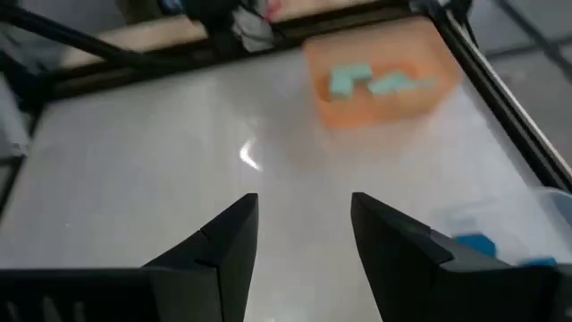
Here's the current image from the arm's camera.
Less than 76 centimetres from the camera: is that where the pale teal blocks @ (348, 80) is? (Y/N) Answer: Y.
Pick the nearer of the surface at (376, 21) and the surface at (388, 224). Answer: The surface at (388, 224) is nearer.
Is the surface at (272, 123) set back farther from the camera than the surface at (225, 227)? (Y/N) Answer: Y.
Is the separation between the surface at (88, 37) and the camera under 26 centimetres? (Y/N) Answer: N.
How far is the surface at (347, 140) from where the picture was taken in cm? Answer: I'd estimate 41.1 centimetres.
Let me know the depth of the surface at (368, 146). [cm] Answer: 40.2 centimetres from the camera.
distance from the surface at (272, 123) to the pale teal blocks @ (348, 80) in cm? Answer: That's roughly 12.8 centimetres.
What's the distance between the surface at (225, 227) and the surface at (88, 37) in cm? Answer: About 52.6 centimetres, straight-line.
